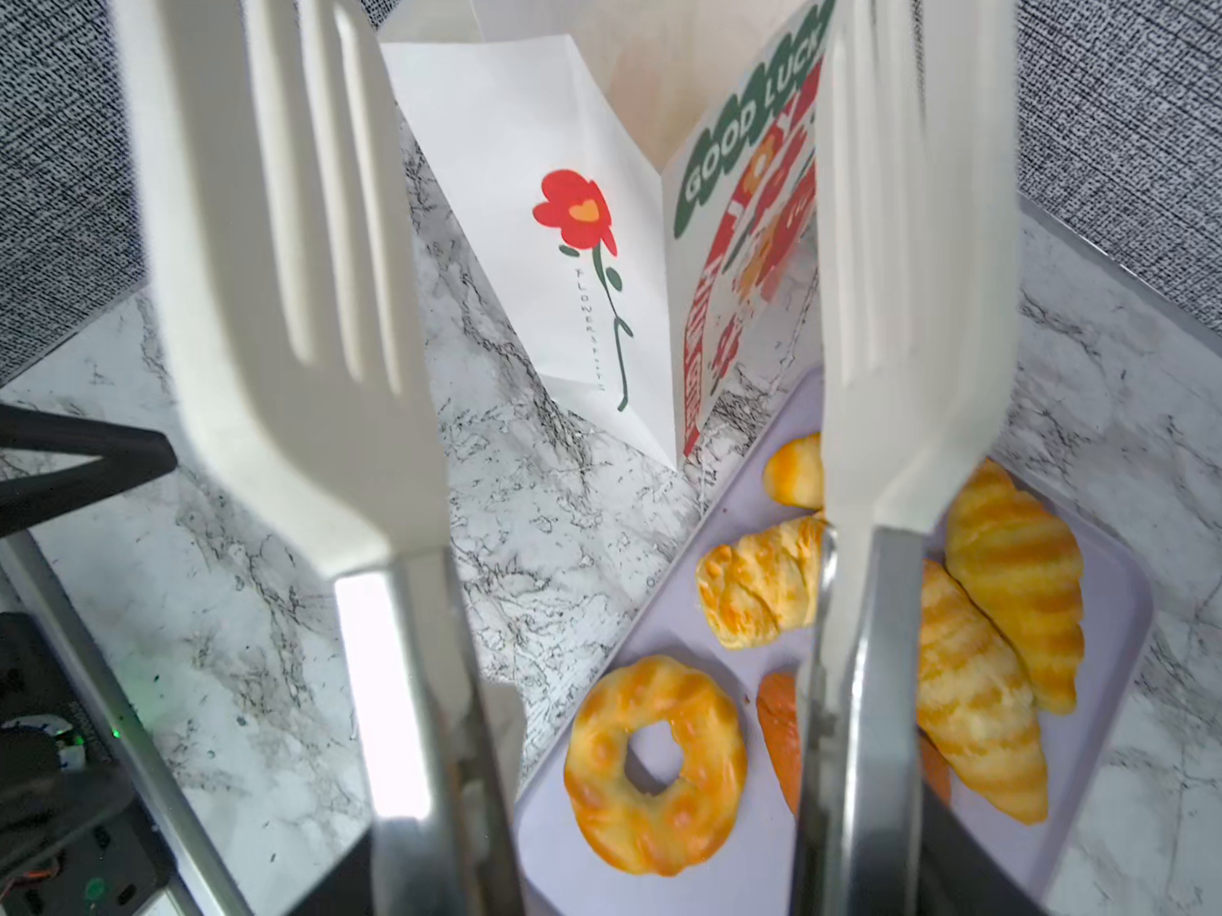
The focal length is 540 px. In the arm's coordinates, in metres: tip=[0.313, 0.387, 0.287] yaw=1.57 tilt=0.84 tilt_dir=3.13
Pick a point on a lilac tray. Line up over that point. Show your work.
Lilac tray: at (743, 881)
Going straight down, the gripper lands at: (659, 668)
Error right in the picture: about 0.049 m
Error up in the picture: about -0.107 m
Picture right, in the arm's axes = (cos(yaw), sin(yaw)) = (cos(1.57), sin(1.57)) = (0.001, 1.000)
Picture up, in the arm's axes = (-sin(yaw), cos(yaw)) = (-1.000, 0.001)
Move = error right * picture right + error up * picture up = 0.049 * (0.001, 1.000) + (-0.107) * (-1.000, 0.001) = (0.107, 0.049) m
Goal = tip + move = (0.313, 0.387) + (0.107, 0.049) = (0.420, 0.436) m
Distance to move = sqrt(0.107^2 + 0.049^2) = 0.118 m
Lined up before moving (within 0.02 m)? 0.118 >= 0.02, so no
